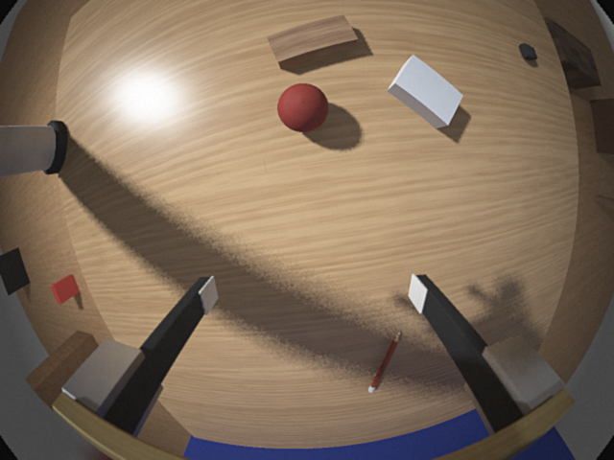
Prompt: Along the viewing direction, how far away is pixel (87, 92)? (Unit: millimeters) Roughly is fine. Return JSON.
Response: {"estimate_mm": 177}

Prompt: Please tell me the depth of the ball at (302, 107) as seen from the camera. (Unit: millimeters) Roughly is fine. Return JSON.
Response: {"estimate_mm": 154}

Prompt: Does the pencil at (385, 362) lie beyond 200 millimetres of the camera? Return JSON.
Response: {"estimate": true}

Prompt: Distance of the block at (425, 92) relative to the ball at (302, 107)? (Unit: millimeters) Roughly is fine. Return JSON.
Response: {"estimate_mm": 114}

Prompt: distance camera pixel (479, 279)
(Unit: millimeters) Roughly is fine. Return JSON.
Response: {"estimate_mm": 233}

